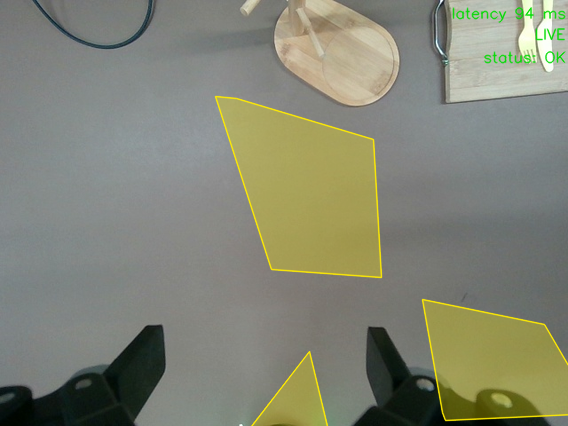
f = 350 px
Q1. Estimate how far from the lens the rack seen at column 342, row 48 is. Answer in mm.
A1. It's roughly 570 mm from the lens.

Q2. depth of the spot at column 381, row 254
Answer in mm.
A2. 639 mm, roughly.

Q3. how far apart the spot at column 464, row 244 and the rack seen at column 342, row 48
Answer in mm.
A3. About 412 mm apart.

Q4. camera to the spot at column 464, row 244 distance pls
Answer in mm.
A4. It's roughly 631 mm from the lens.

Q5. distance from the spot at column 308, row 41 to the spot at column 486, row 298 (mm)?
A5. Estimated: 569 mm.

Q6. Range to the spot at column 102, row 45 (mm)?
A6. It's 591 mm away.

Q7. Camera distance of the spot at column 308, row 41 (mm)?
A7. Its depth is about 569 mm.

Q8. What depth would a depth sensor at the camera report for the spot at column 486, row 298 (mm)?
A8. 647 mm.

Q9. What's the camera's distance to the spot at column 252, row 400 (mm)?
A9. Close to 700 mm.

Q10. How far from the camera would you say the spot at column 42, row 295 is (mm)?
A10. Roughly 675 mm.

